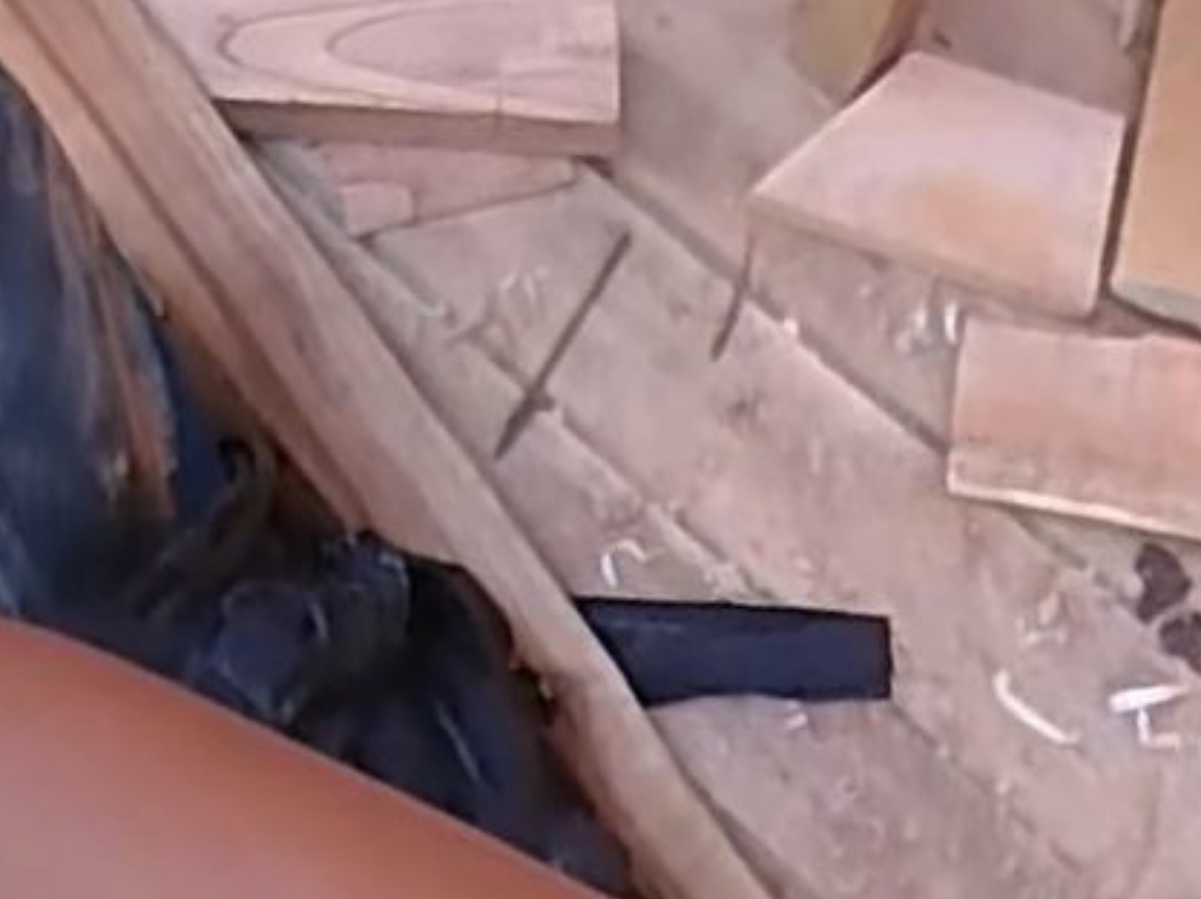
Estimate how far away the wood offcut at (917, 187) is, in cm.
80.8
